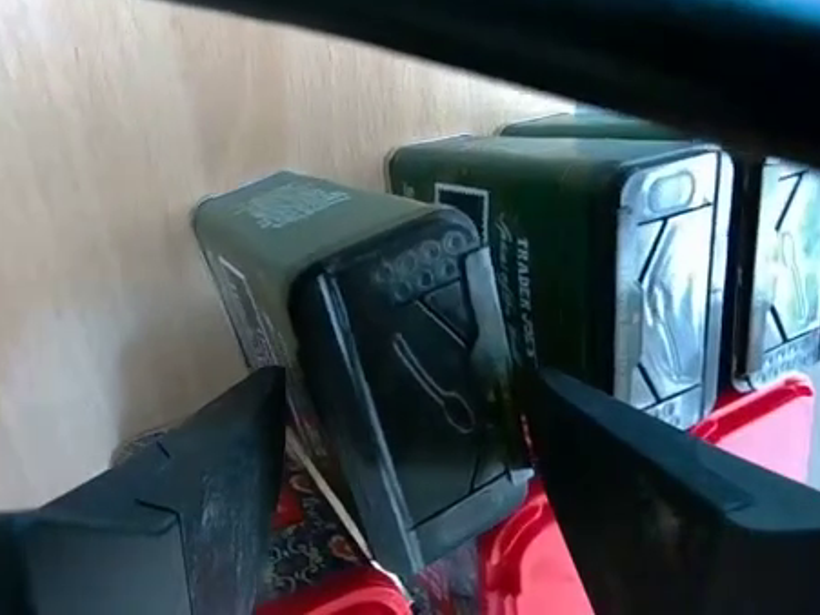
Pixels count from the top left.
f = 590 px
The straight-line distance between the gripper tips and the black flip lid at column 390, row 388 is 1.7 centimetres.
